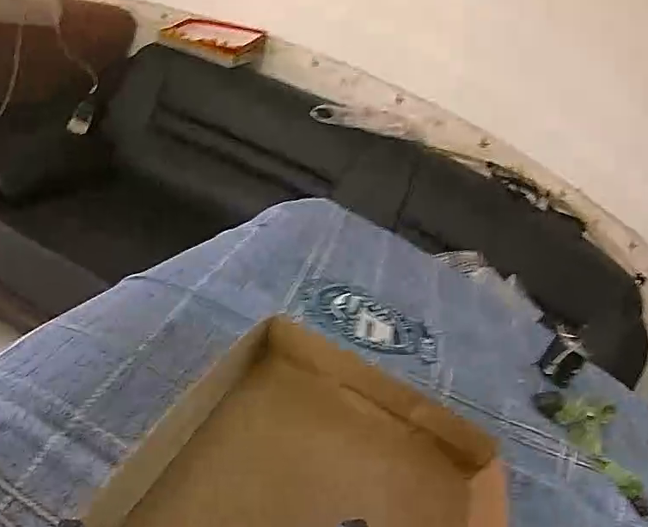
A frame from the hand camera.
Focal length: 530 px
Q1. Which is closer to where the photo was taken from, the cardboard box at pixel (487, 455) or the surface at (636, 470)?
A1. The cardboard box at pixel (487, 455) is nearer.

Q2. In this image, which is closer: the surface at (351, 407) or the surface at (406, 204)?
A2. The surface at (351, 407) is closer to the camera.

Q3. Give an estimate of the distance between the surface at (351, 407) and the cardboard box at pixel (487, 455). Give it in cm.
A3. Close to 11.0 cm.

